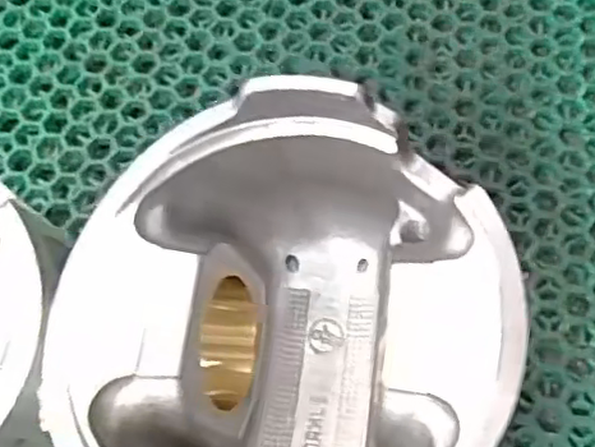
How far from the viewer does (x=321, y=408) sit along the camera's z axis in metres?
0.216

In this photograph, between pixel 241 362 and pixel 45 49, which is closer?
pixel 241 362

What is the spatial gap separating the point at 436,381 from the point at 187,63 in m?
0.206

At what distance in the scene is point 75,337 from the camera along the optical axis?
178 mm

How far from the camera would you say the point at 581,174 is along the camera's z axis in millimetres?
266

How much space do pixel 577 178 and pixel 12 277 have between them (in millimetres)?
195

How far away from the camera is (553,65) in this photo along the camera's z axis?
0.288m

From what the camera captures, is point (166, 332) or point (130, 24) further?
point (130, 24)

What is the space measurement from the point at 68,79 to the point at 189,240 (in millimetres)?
161

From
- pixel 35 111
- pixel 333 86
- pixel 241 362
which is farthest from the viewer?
pixel 35 111

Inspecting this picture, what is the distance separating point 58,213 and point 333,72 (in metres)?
0.123

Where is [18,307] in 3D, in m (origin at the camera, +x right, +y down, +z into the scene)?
(-0.066, 0.021, 0.188)

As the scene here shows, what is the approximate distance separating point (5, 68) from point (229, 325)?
0.187 metres

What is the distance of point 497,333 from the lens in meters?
0.162

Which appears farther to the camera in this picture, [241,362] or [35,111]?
[35,111]

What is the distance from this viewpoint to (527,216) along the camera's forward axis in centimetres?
26.3

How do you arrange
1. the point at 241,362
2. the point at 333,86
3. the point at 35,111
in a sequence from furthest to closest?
1. the point at 35,111
2. the point at 241,362
3. the point at 333,86

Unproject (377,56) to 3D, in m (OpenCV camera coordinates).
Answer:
(0.035, -0.070, 0.306)

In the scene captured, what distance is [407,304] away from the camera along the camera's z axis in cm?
17.0

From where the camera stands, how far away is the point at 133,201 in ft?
0.624

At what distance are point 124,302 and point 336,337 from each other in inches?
2.78

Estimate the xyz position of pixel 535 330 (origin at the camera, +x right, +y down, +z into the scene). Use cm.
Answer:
(8.5, 3.8, 24.3)

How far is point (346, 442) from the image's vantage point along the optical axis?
0.208 meters
